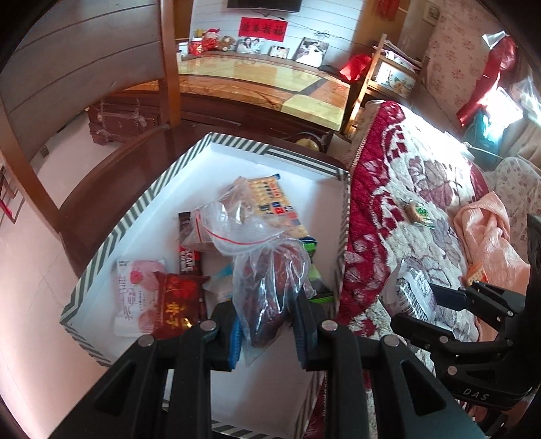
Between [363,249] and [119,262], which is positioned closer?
[119,262]

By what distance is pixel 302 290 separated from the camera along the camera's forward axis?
0.105 metres

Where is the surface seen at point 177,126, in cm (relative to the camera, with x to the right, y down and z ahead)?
(-19.1, -22.7, 36.9)

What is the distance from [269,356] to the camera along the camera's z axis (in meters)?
0.157

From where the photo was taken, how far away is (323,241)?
0.240 meters

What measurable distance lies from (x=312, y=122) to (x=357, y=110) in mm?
1003

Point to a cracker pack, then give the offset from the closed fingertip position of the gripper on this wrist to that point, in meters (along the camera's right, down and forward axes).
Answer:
(273, 206), offset (0.007, -0.064, 0.097)

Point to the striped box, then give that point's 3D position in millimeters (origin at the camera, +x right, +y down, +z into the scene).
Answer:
(236, 139), at (-47, -140, 289)

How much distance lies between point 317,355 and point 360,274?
19.8 cm

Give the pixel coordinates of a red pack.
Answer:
(175, 304)

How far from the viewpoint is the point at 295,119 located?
19.99 inches

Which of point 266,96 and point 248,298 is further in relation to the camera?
point 266,96

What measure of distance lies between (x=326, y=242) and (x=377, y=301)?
0.099 meters

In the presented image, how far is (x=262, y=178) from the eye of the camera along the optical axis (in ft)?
0.852

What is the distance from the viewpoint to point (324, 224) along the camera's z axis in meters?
0.257

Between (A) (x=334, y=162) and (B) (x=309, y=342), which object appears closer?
(B) (x=309, y=342)

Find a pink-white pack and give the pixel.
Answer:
(132, 287)

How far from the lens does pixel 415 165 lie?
405mm

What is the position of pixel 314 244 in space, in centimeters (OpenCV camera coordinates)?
(4.6, 1.2, 20.1)

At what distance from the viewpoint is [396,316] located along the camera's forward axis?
12.6 cm

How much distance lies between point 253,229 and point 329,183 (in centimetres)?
22.2

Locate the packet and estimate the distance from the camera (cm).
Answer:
(414, 293), 13.1 cm
